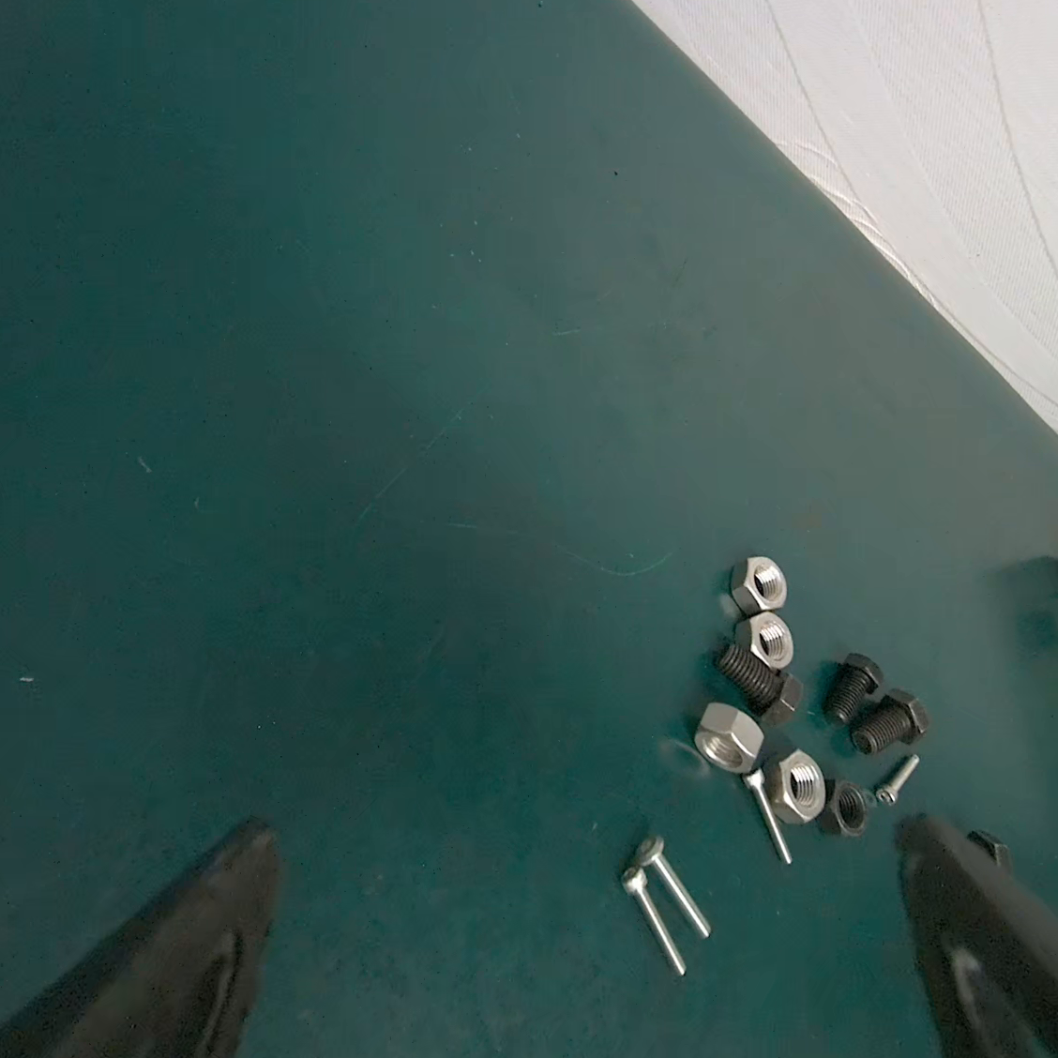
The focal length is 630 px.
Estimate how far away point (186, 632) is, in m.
0.184
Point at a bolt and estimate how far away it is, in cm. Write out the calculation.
Pixel: (855, 678)
Endpoints: (826, 717), (871, 660)
Apparent span = sqrt((871 - 826)^2 + (717 - 660)^2) = 73 px
Physical span ≈ 3.4 cm
Distance = focal length * physical span / apparent span = 630 * 3.4 / 73 = 29.3 cm
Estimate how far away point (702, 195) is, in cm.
41.2
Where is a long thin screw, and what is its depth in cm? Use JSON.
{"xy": [630, 878], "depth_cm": 21.9}
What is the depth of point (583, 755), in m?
0.230
